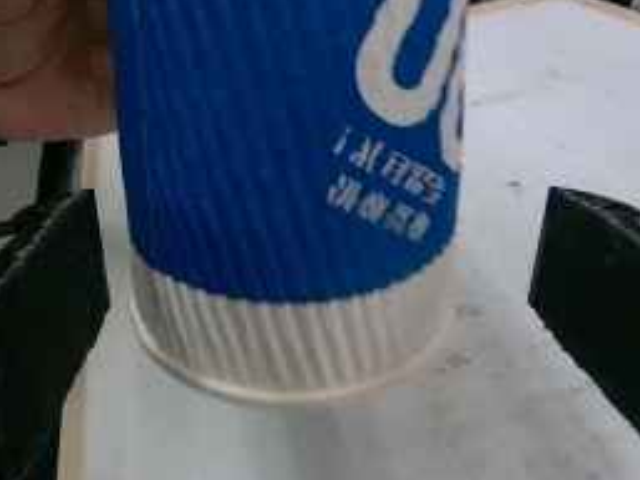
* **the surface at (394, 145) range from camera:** 89 millimetres
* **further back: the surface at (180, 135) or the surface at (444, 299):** the surface at (444, 299)
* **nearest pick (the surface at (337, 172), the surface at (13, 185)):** the surface at (337, 172)
